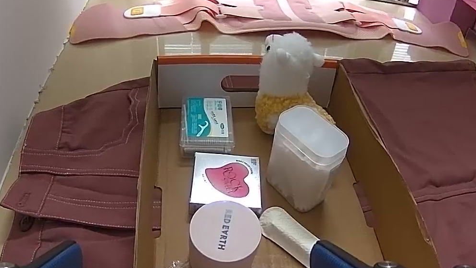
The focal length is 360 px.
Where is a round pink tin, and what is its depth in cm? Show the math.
Pixel: (224, 232)
Edges: (190, 243), (258, 243)
Apparent size = 258 − 190 = 68 px
Physical size ≈ 5.1 cm
Distance = focal length × physical size ÷ apparent size = 360 × 5.1 ÷ 68 = 27.0 cm
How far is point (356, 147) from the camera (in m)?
0.371
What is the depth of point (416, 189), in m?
0.361
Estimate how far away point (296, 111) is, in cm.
32.0
